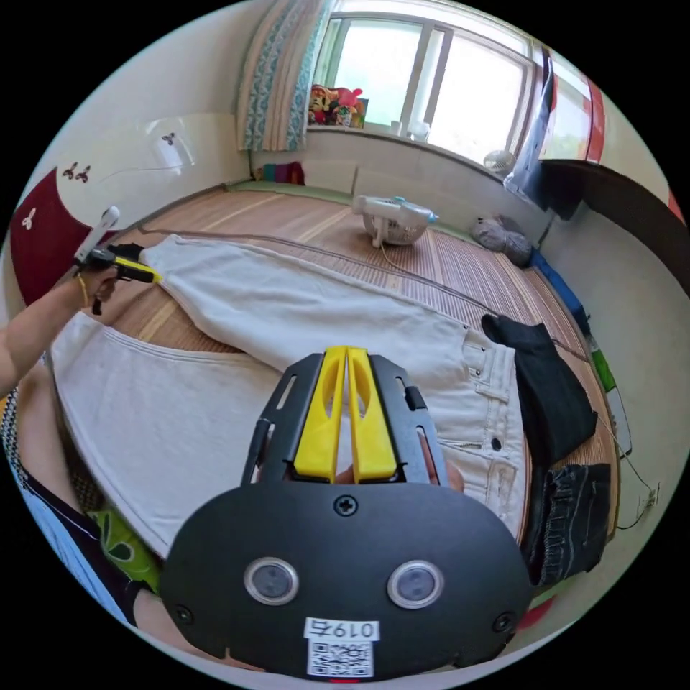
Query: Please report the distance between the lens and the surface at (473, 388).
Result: Approximately 360 millimeters
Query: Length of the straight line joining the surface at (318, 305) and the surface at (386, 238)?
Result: Approximately 583 millimeters
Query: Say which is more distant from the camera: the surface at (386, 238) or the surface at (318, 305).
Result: The surface at (386, 238)
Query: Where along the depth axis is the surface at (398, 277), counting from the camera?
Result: Approximately 634 millimeters
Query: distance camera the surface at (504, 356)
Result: Approximately 409 millimeters
